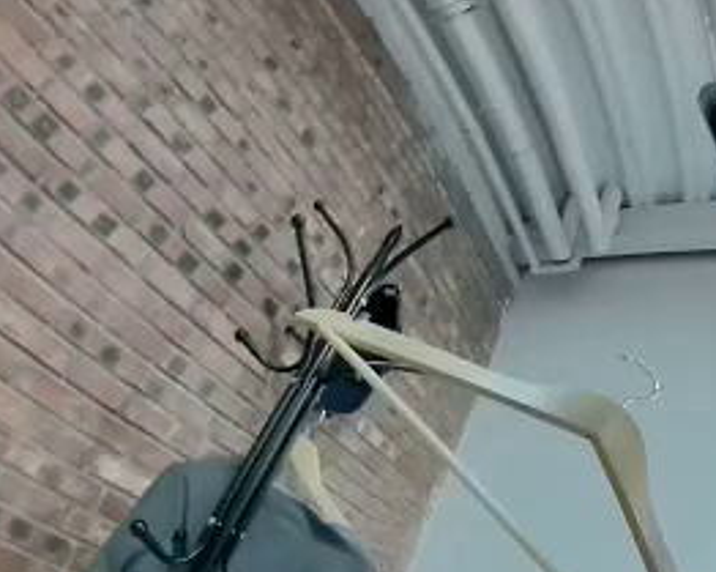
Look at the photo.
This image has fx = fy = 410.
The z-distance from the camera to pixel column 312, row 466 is 61.2 centimetres.
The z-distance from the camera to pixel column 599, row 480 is 110.6 centimetres.
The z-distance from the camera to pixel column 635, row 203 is 171.6 centimetres.
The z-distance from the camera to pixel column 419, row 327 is 134.7 centimetres.
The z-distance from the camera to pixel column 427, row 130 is 151.3 centimetres.
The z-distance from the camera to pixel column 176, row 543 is 55.5 centimetres.
